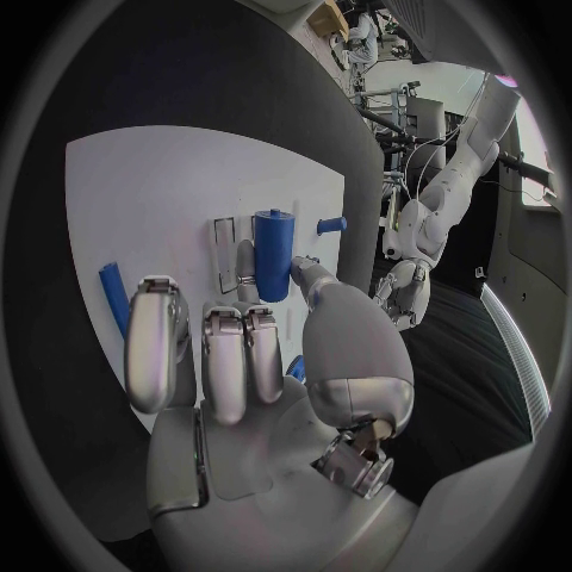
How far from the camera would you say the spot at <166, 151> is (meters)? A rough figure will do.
0.09m

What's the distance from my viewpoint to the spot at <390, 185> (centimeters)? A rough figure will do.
127cm

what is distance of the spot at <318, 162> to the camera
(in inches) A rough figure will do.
9in

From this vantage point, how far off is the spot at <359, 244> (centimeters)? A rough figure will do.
43cm

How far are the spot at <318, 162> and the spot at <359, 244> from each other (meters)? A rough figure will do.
0.28m

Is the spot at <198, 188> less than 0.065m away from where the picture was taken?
nope

